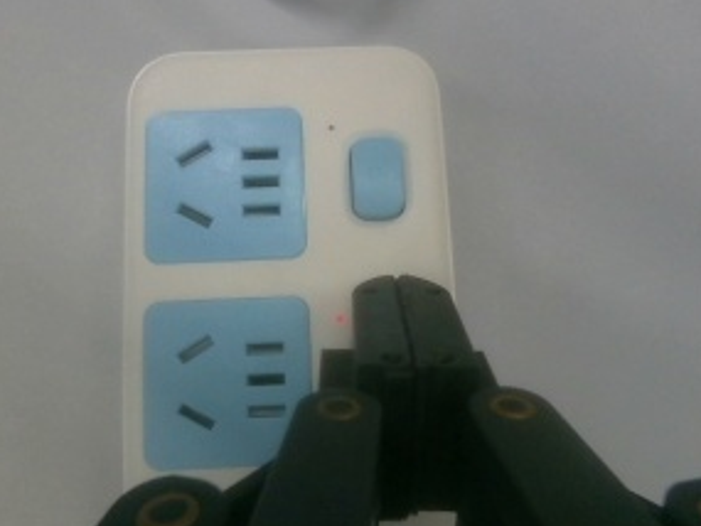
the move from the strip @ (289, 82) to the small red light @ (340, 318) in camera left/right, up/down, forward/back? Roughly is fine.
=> 12 millimeters right, 52 millimeters down and 7 millimeters back
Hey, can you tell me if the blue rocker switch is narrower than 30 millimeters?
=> Yep
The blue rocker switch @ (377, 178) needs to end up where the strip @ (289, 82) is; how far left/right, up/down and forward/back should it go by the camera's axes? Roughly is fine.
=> 20 millimeters left, 22 millimeters up and 4 millimeters forward
